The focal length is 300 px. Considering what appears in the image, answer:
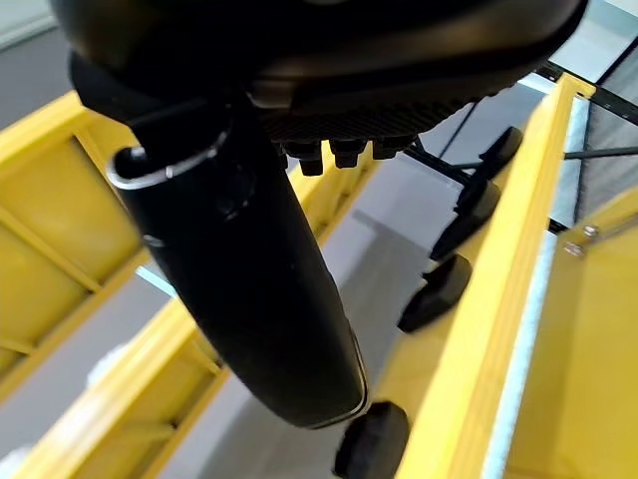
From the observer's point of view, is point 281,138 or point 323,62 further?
point 281,138

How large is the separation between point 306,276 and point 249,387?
0.138 ft

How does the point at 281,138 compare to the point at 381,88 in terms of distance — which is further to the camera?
the point at 281,138

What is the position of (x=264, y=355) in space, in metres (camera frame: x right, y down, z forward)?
(-0.014, 0.030, 0.083)

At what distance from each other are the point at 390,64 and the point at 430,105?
0.051 ft

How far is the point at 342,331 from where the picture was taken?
9.1 centimetres

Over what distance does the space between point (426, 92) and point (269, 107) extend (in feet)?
0.102

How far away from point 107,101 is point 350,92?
0.142 feet

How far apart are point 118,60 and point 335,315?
0.072 meters

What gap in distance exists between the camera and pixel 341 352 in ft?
0.299

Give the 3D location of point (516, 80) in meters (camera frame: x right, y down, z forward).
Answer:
(0.038, -0.031, 0.057)

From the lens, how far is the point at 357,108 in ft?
0.212

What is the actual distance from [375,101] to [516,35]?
0.081 feet

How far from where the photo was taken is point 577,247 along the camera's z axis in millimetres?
931

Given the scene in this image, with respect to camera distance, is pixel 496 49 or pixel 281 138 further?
pixel 281 138

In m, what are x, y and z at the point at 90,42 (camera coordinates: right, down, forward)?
(-0.034, -0.031, 0.046)

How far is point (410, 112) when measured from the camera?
0.067m

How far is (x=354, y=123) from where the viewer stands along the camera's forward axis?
0.240ft

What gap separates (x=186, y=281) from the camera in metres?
0.068

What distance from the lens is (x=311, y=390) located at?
3.70 inches

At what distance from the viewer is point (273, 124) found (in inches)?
2.80
